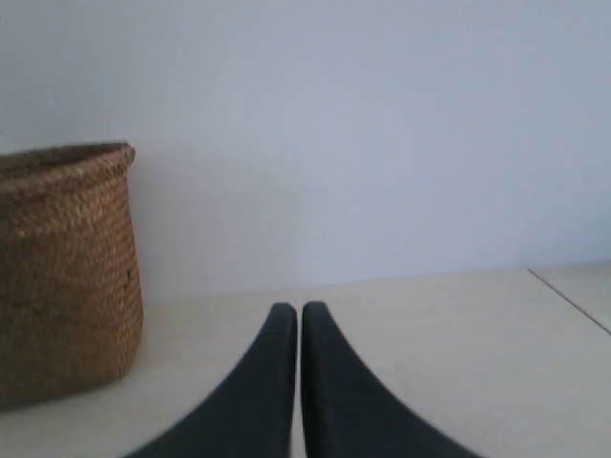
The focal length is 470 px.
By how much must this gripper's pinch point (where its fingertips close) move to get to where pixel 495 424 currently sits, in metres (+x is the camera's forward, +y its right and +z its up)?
(0.292, 0.166, -0.156)

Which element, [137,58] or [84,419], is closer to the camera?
[84,419]

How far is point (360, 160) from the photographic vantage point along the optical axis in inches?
26.38

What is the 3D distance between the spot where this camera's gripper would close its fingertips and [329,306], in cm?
52.8

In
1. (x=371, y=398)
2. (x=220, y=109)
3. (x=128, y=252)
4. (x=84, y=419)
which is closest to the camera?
(x=371, y=398)

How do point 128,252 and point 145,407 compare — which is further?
point 128,252

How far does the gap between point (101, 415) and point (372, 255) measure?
41.7 cm

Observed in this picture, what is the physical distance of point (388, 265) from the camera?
2.383ft

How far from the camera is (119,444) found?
1.404ft

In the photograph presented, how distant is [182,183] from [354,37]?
1.009 ft

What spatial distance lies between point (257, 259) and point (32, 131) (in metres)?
0.352

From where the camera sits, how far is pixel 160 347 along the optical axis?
57.5 centimetres

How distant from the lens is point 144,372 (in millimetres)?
530

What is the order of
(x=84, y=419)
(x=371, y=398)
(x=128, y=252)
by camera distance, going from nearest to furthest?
(x=371, y=398), (x=84, y=419), (x=128, y=252)

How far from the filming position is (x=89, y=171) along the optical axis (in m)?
0.480

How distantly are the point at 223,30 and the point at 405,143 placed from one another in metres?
0.287

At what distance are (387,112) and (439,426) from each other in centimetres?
39.8

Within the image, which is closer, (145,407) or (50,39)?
(145,407)

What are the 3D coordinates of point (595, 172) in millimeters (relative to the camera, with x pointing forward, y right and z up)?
(691, 423, 52)

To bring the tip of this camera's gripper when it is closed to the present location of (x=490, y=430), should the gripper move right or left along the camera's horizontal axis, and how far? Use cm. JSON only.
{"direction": "right", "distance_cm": 15.9}

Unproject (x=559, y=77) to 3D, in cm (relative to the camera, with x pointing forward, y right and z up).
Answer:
(64.3, 34.6, 17.7)

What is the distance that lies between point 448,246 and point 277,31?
15.69 inches

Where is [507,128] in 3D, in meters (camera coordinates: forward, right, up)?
(0.663, 0.285, 0.112)

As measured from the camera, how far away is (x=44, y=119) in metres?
0.633

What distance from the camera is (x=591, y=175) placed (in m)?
0.692

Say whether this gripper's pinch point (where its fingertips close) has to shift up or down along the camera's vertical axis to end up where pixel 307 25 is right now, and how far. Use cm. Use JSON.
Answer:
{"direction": "up", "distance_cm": 26.7}

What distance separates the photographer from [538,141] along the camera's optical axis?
0.672m
